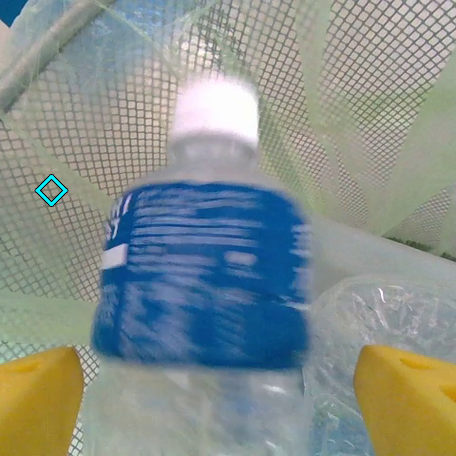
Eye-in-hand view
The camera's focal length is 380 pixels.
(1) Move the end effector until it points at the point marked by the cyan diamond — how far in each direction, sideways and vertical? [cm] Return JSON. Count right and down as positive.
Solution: {"right_cm": -6.3, "down_cm": -2.4}
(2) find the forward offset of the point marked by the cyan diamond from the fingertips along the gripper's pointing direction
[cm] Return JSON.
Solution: {"value_cm": 6.3}
